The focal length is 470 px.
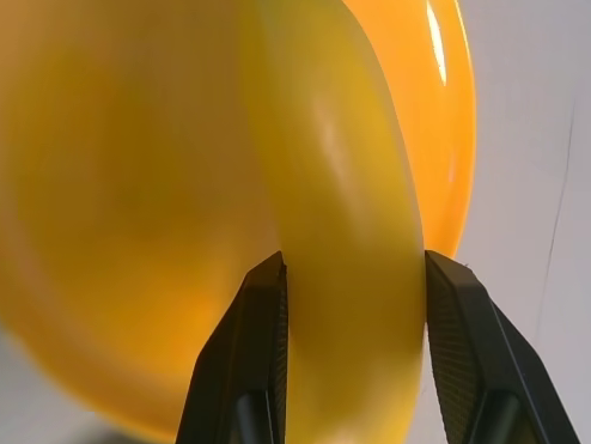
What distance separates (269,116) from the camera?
0.106 metres

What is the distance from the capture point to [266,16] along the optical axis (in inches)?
3.97

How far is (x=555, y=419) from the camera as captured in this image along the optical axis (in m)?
0.075

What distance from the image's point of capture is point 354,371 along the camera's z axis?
111mm

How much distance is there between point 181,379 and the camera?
15.5cm

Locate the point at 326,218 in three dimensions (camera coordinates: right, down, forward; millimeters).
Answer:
(7, -1, 104)

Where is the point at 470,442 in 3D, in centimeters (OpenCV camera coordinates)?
(3.3, 4.1, 8.5)

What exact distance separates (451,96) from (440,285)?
0.126 m

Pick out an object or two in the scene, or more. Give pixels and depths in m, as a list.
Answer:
- banana (341, 227): 0.104 m

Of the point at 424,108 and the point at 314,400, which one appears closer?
the point at 314,400

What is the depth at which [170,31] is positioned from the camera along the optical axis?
0.456 ft

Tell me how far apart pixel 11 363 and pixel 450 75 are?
0.191m

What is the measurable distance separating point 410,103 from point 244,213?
0.090m

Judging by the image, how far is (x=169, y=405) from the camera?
6.00 inches

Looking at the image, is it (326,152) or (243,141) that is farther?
(243,141)

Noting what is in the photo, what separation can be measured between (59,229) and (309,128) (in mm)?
76

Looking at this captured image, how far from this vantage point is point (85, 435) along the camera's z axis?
0.138 metres
